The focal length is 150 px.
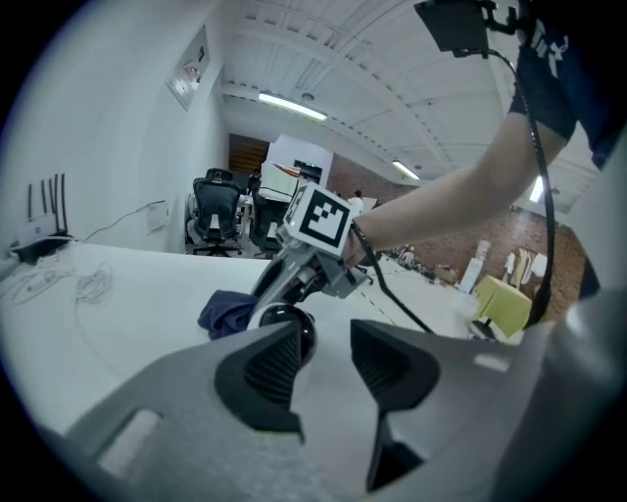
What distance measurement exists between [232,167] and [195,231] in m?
4.139

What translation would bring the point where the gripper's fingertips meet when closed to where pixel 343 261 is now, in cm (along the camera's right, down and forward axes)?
(2.1, -3.8, 6.7)

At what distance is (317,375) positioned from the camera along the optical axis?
0.162 metres

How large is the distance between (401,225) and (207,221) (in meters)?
1.785

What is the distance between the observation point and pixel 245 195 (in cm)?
198.9

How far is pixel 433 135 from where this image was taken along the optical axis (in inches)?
76.59

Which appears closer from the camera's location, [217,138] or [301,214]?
[301,214]

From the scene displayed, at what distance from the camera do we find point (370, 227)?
20.4 cm

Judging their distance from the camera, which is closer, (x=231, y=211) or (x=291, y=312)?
(x=291, y=312)

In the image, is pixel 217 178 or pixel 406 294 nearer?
pixel 217 178

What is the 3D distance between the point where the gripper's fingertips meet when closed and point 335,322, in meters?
0.188

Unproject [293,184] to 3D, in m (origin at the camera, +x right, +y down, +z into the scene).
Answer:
(-0.229, -0.565, 1.226)

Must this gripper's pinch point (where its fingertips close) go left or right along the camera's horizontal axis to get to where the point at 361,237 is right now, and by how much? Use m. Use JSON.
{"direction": "right", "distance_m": 0.047}

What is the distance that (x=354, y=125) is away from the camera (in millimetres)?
2664

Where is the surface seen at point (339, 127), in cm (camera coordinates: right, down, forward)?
(44.2, -268.2, 271.1)

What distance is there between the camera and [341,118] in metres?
2.485

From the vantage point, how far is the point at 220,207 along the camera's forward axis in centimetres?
140.1

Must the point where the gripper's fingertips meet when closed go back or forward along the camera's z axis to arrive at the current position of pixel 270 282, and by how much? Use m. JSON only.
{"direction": "forward", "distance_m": 0.103}

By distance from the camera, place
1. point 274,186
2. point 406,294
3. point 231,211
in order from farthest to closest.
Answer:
1. point 406,294
2. point 231,211
3. point 274,186

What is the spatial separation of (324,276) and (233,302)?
122 mm

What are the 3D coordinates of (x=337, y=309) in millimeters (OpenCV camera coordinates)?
(40, 134, 312)

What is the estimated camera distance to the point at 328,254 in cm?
16.5

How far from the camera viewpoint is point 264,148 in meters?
4.140

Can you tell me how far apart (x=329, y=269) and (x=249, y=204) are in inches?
84.24

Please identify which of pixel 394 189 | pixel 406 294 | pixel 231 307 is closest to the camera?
pixel 231 307

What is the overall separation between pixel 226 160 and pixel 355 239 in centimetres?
534.1

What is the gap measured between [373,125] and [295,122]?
166.5 centimetres
